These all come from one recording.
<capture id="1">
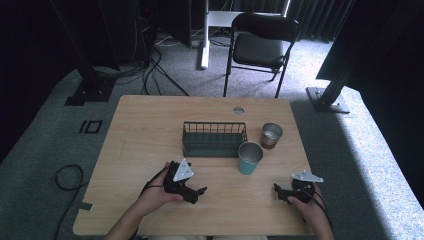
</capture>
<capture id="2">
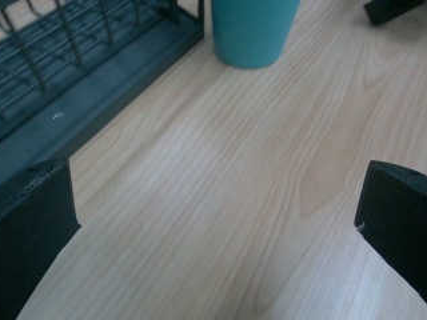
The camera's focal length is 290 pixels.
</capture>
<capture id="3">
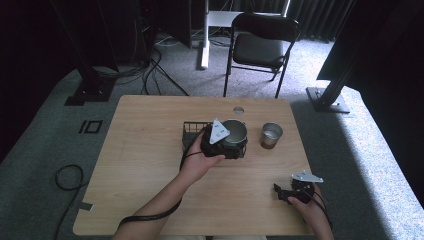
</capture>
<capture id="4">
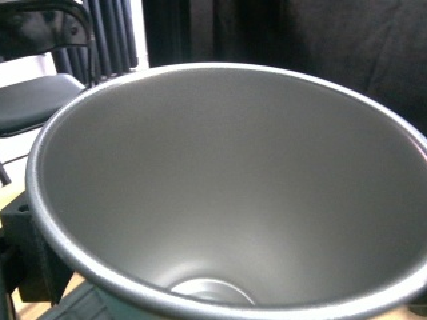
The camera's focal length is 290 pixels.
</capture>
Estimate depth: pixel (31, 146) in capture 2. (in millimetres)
168
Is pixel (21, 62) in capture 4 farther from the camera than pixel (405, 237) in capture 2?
yes
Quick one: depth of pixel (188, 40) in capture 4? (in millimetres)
1374
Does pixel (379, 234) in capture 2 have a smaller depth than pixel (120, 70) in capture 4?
yes
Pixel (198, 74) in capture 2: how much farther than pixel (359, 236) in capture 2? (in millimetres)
77
